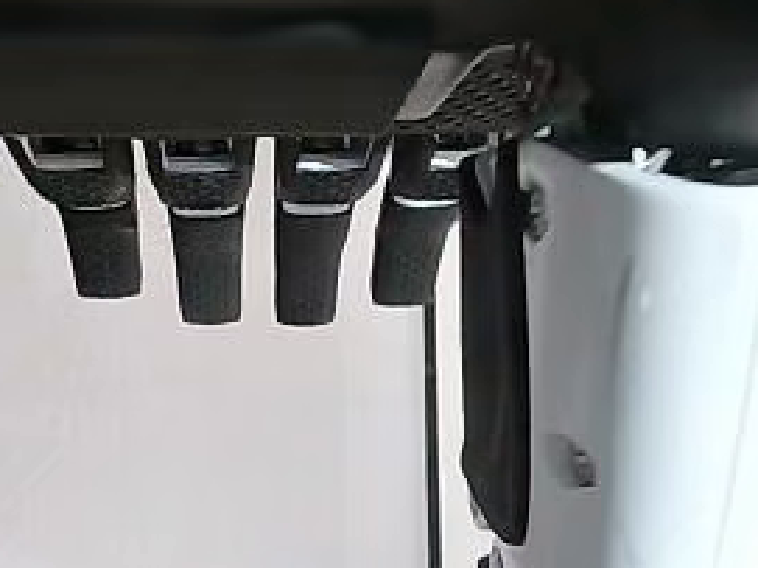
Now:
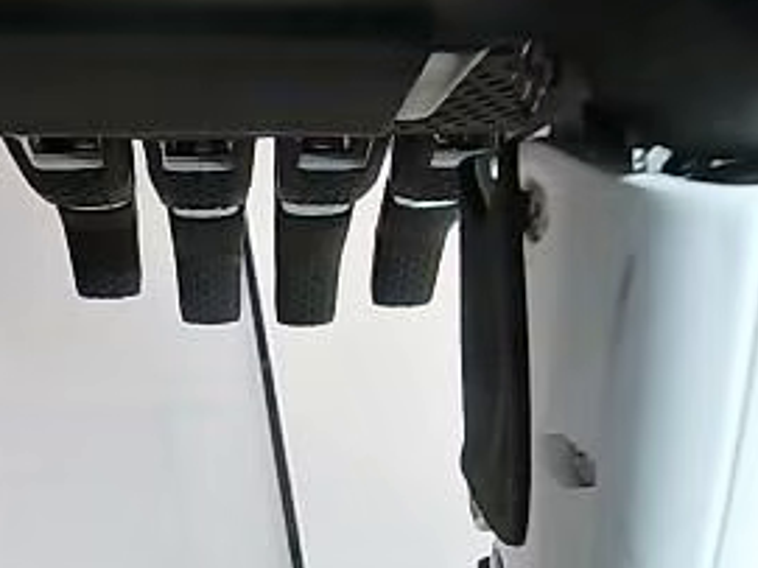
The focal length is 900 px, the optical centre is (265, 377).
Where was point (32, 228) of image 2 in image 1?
hidden
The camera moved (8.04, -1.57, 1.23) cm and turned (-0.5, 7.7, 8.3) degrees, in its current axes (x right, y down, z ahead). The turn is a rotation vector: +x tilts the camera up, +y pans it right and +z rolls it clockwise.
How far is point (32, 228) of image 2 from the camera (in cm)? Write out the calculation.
In image 1: hidden, so can't triangulate
Estimated depth ≈ 110.5 cm
